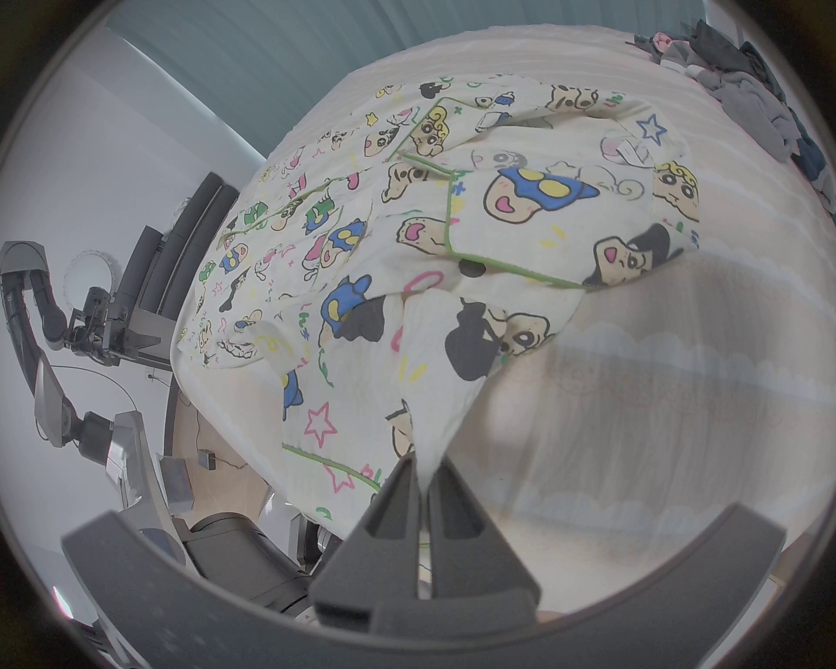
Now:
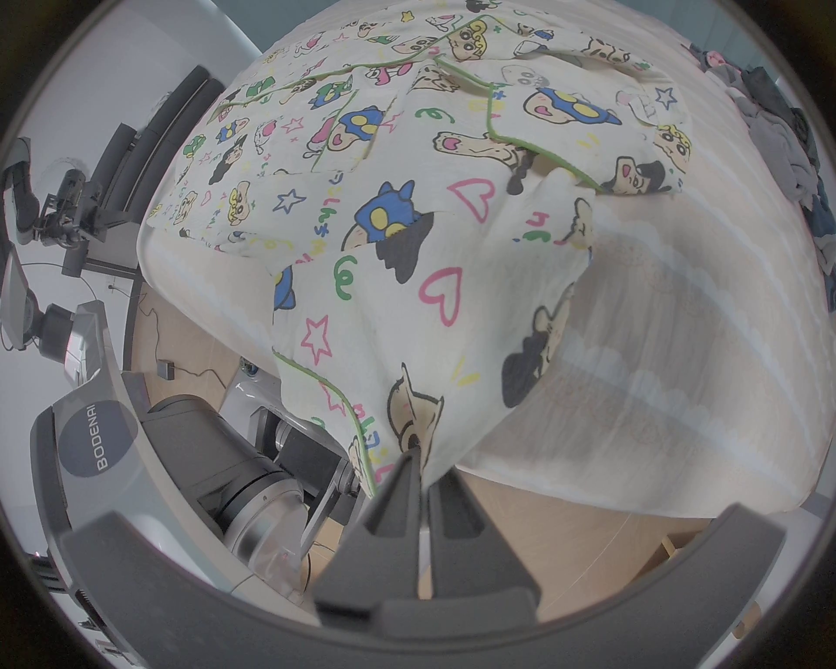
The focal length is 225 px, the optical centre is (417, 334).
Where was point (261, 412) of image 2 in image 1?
[300, 517]
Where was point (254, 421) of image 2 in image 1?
[295, 528]
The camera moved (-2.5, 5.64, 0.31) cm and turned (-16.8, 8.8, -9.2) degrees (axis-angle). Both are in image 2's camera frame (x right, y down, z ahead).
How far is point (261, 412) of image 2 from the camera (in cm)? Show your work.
In image 1: (300, 517)
Lens distortion: too large to triangulate
Depth by eye ≈ 33.7 cm
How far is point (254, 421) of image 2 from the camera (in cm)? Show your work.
In image 1: (295, 528)
Lens distortion: too large to triangulate
Depth by eye ≈ 34.0 cm
